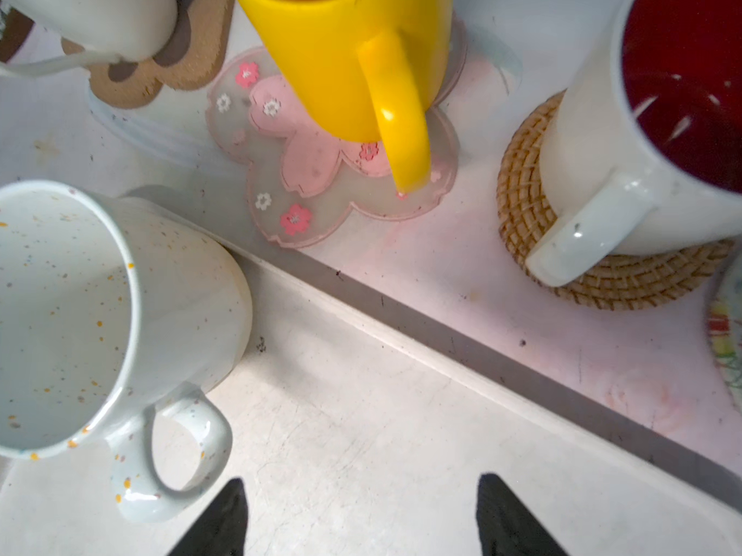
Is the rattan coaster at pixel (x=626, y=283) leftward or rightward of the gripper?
right

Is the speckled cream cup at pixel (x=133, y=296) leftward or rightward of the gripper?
left

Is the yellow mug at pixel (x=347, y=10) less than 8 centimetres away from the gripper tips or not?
nope

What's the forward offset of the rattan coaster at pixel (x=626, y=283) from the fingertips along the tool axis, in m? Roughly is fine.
0.09 metres

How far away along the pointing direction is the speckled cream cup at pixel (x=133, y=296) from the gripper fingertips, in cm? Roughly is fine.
4 centimetres

